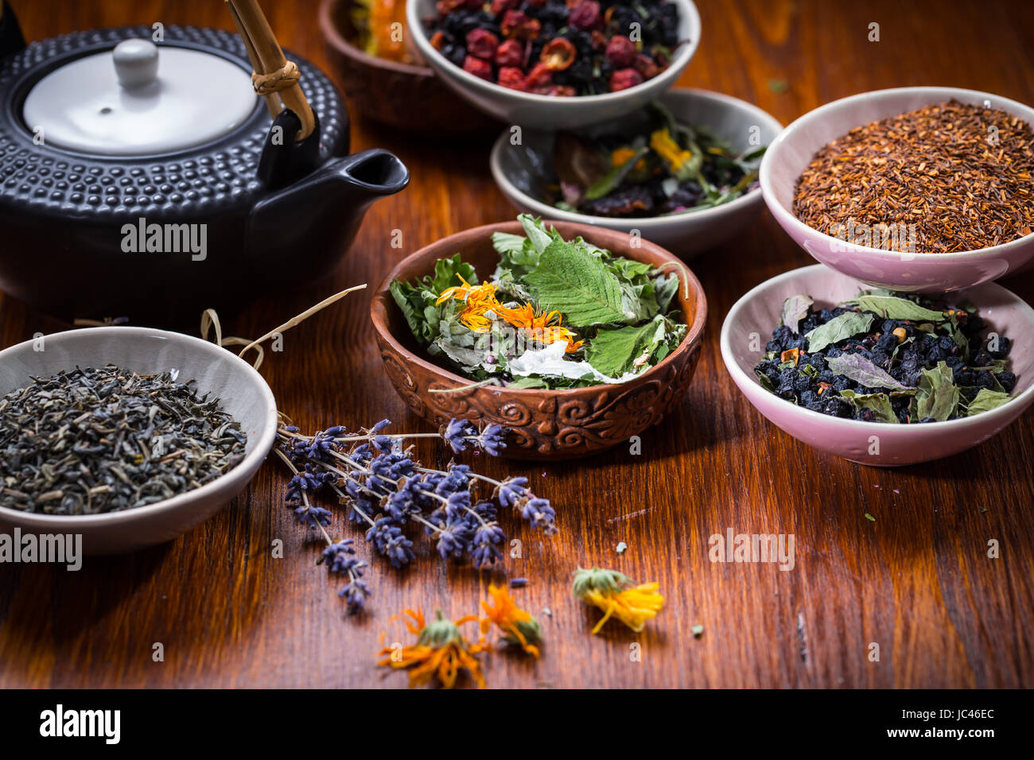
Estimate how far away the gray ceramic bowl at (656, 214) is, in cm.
84.0
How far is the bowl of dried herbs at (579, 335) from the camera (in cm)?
71.5
